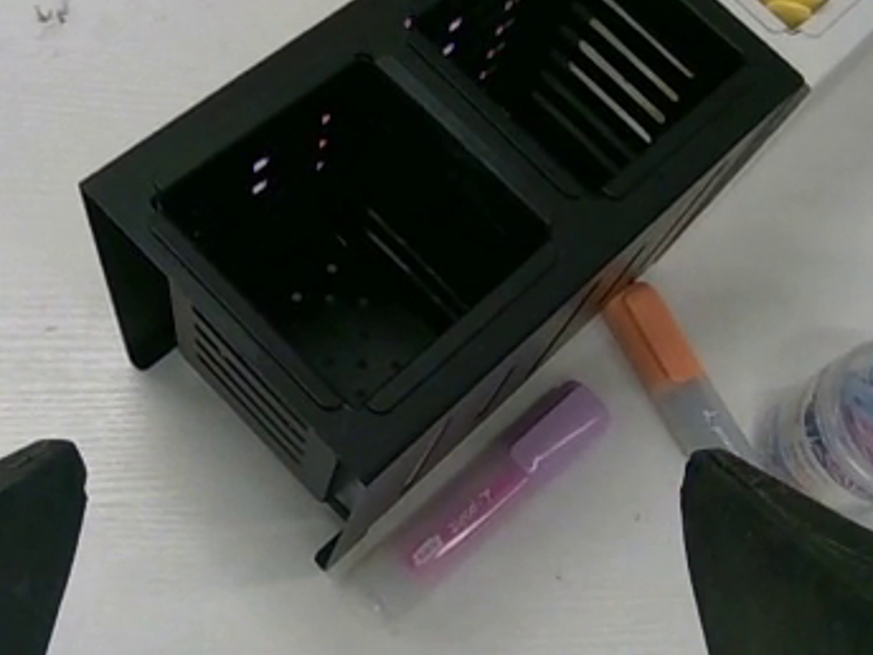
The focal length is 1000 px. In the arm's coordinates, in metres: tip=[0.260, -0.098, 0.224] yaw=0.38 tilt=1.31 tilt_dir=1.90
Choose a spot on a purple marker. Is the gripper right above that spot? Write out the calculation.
Purple marker: pixel (539, 448)
Going straight down, the gripper lands at: (286, 650)
Gap right in the image ≈ 0.087 m
Gap up in the image ≈ 0.072 m
Image right, in the arm's axes = (cos(yaw), sin(yaw)) = (cos(0.38), sin(0.38)) = (0.929, 0.371)
Image up, in the arm's axes = (-sin(yaw), cos(yaw)) = (-0.371, 0.929)
Move = gap right × image right + gap up × image up = 0.087 × (0.929, 0.371) + 0.072 × (-0.371, 0.929) = (0.054, 0.099) m
Goal = tip + move = (0.260, -0.098) + (0.054, 0.099) = (0.314, 0.001) m
Distance to move = √(0.054² + 0.099²) = 0.113 m
Lined up (within 0.02 m)? 0.113 ≥ 0.02, so no
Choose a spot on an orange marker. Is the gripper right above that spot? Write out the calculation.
Orange marker: pixel (640, 321)
Going straight down, the gripper lands at: (286, 650)
Gap right in the image ≈ 0.130 m
Gap up in the image ≈ 0.125 m
Image right, in the arm's axes = (cos(yaw), sin(yaw)) = (cos(0.38), sin(0.38)) = (0.929, 0.371)
Image up, in the arm's axes = (-sin(yaw), cos(yaw)) = (-0.371, 0.929)
Move = gap right × image right + gap up × image up = 0.130 × (0.929, 0.371) + 0.125 × (-0.371, 0.929) = (0.074, 0.164) m
Goal = tip + move = (0.260, -0.098) + (0.074, 0.164) = (0.334, 0.066) m
Distance to move = √(0.074² + 0.164²) = 0.180 m
Lined up (within 0.02 m)? 0.180 ≥ 0.02, so no
